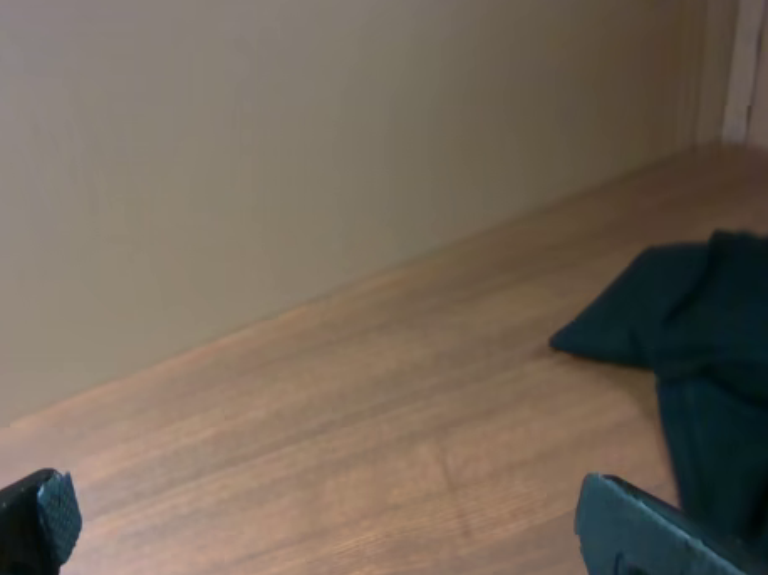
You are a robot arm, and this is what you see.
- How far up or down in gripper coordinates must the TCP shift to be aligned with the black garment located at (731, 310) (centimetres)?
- down by 10.6 centimetres
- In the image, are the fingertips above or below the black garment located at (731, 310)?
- below
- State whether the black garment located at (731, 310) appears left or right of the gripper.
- right
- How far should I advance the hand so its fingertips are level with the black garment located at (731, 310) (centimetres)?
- 29.5 centimetres
